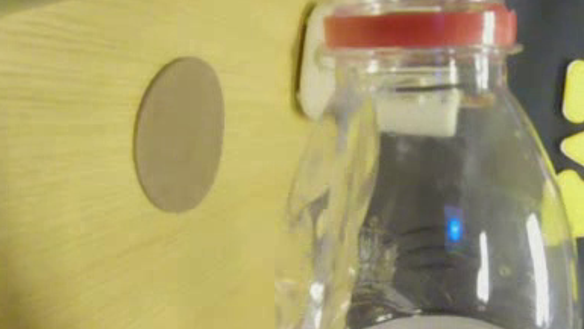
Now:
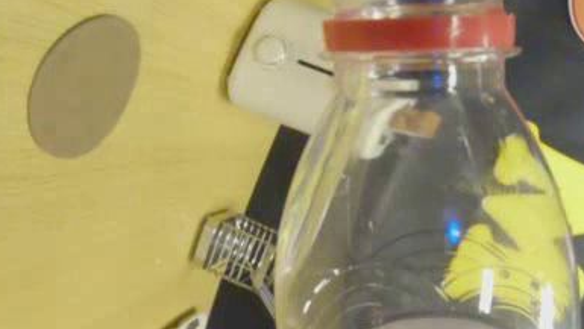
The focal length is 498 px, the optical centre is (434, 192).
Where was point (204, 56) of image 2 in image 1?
[273, 79]
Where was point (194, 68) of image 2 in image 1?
[269, 93]
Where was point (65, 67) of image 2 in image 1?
[160, 119]
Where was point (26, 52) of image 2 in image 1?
[118, 114]
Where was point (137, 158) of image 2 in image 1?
[247, 192]
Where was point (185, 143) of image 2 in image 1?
[282, 166]
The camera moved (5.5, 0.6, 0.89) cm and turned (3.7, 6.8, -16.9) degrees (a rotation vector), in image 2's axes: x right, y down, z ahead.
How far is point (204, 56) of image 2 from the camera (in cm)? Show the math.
Match in image 1: (273, 79)
Lens distortion: too large to triangulate
Depth by eye ≈ 41.6 cm
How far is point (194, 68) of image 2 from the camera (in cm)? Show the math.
Match in image 1: (269, 93)
Lens distortion: too large to triangulate
Depth by eye ≈ 41.1 cm
